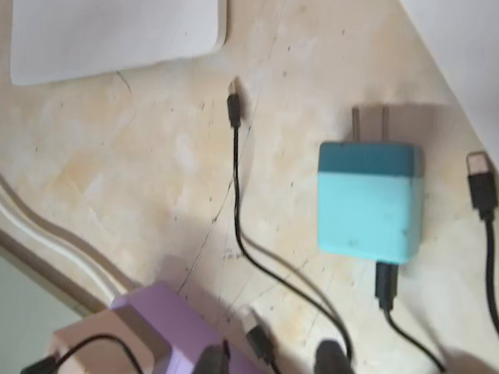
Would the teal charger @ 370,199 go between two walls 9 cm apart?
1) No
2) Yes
2)
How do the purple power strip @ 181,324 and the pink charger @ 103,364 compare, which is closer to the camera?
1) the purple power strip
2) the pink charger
2)
